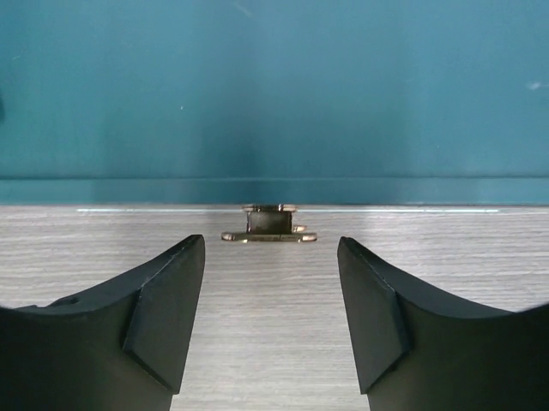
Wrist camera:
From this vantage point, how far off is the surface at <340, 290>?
25.8 centimeters
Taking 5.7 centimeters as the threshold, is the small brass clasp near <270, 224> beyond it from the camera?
Yes
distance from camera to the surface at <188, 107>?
10.5 centimeters
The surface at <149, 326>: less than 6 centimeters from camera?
No
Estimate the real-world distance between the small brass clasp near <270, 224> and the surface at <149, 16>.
8.0 centimeters
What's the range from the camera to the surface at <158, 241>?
26.7 centimeters
